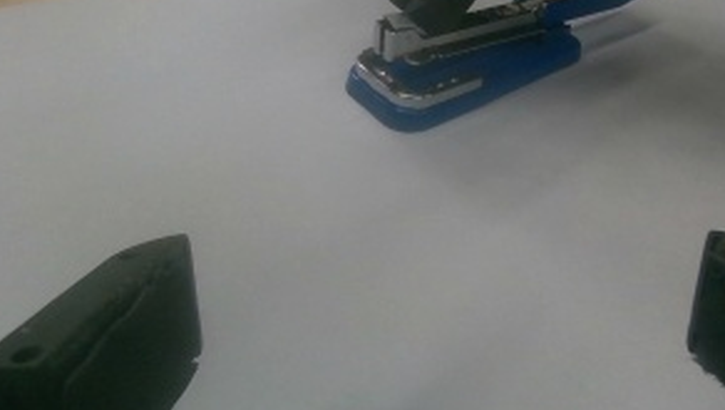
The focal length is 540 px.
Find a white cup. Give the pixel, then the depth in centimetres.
No white cup visible
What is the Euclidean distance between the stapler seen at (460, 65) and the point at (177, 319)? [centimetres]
21.9 centimeters
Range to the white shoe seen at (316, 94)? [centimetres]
No white shoe visible
